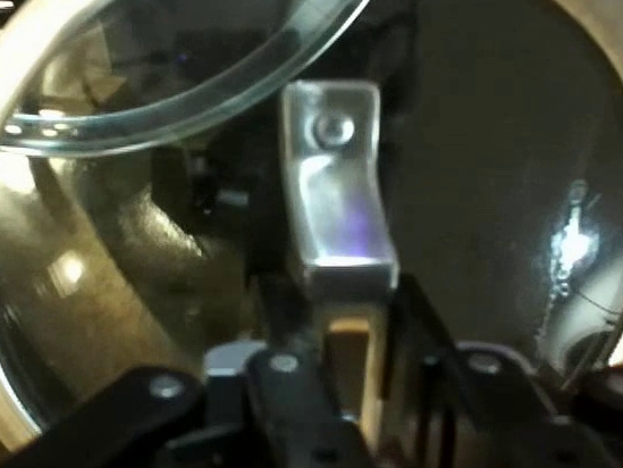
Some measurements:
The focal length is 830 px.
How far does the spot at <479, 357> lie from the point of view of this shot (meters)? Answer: About 0.137m
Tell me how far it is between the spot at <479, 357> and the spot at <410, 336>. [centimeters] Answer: About 1.9cm
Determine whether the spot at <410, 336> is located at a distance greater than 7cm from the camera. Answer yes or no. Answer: Yes
